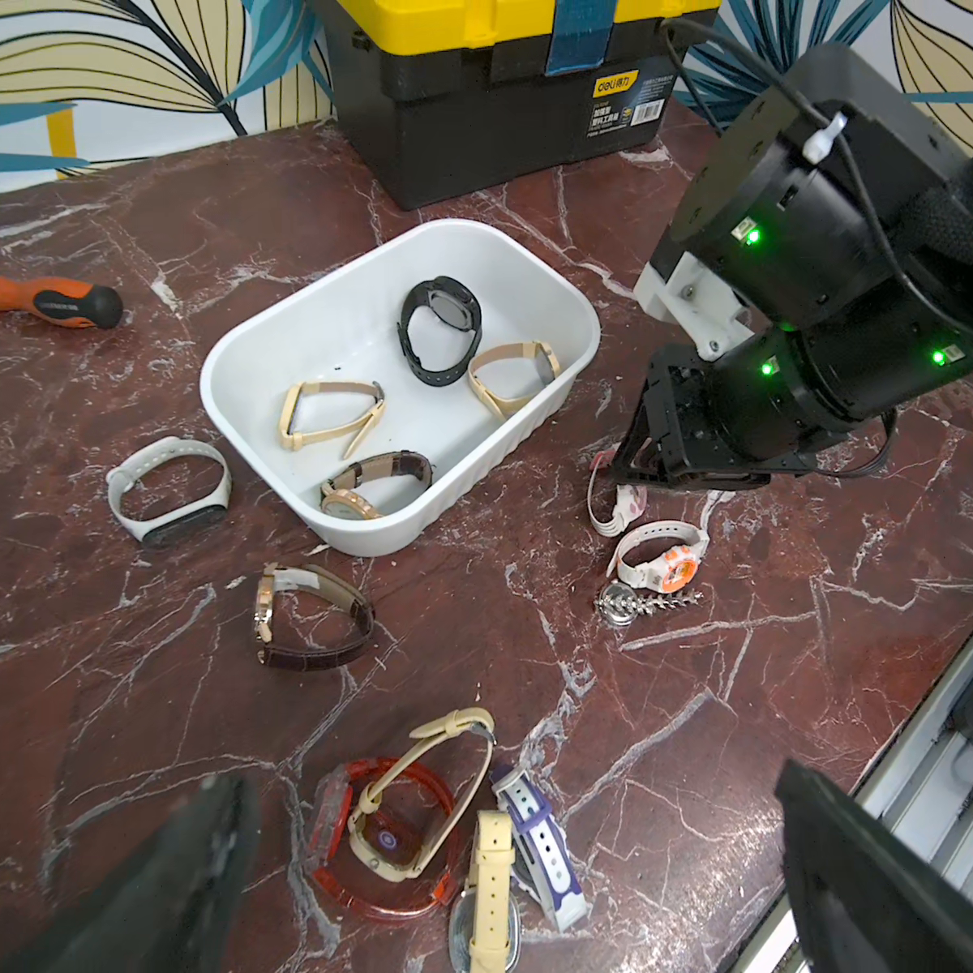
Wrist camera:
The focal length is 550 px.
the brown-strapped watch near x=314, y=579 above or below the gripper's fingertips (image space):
above
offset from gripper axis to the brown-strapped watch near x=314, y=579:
left 0.117 m, down 0.102 m
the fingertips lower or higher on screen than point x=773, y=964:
higher
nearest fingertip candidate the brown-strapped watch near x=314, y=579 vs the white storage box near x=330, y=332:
brown-strapped watch
